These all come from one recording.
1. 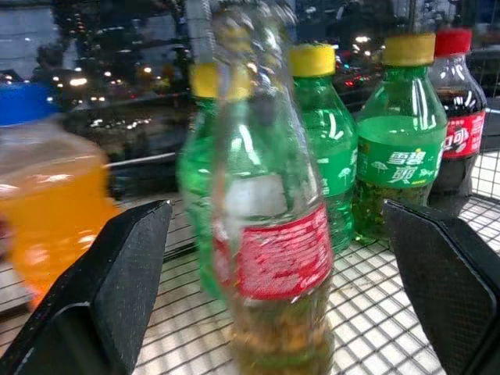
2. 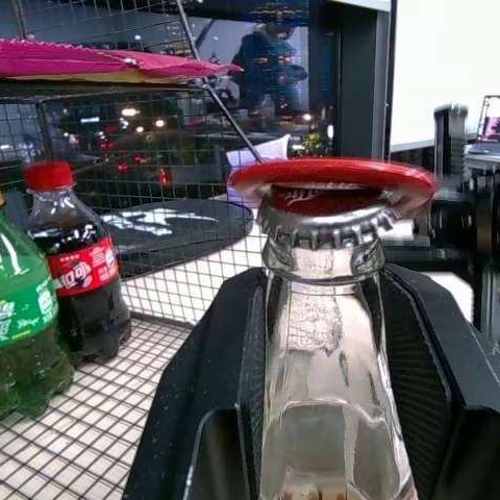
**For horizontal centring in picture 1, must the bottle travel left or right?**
left

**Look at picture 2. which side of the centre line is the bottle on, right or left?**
left

